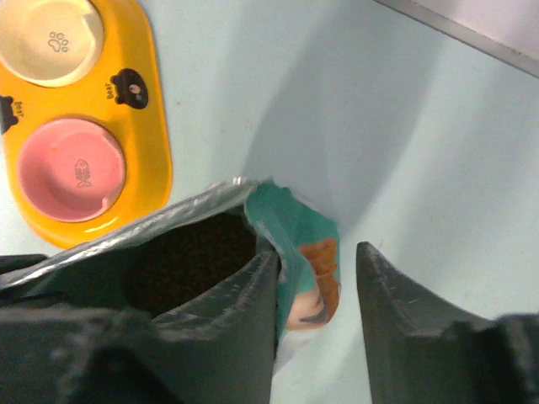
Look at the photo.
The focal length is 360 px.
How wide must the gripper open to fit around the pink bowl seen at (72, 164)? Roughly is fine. 13 cm
